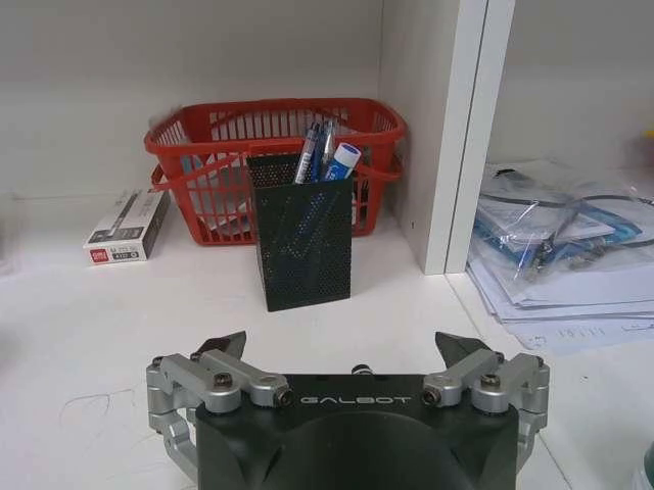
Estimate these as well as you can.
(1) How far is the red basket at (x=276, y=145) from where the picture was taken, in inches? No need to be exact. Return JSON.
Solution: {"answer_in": 13}
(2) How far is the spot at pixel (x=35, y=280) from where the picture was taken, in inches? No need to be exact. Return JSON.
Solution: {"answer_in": 15}
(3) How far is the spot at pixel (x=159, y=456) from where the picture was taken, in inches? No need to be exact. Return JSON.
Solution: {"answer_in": 9}
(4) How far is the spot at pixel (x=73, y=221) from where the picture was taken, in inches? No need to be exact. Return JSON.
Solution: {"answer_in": 19}
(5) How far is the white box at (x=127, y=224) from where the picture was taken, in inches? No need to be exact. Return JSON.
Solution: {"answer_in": 17}
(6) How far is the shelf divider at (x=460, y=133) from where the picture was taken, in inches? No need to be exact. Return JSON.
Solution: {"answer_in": 12}
